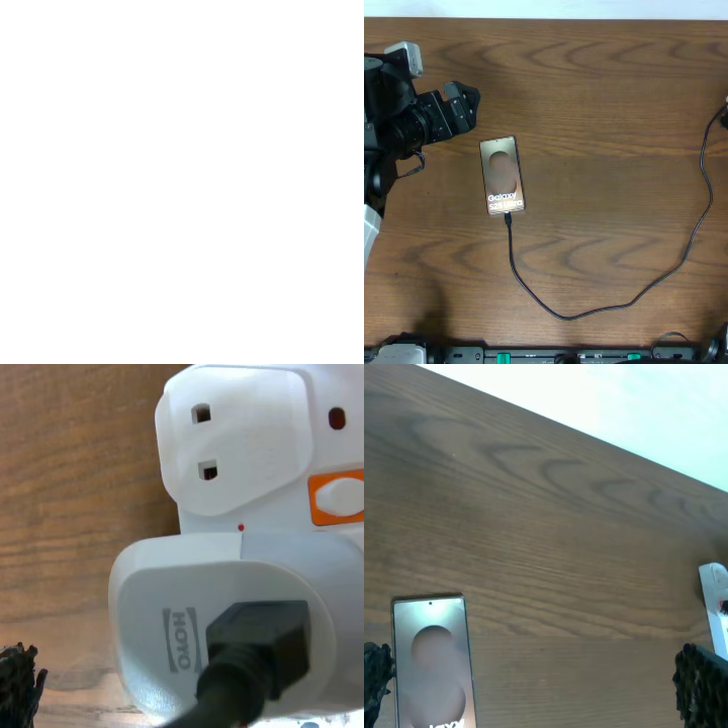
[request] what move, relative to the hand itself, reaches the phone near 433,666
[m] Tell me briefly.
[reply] 0.103 m left, 0.187 m down and 0.176 m forward.
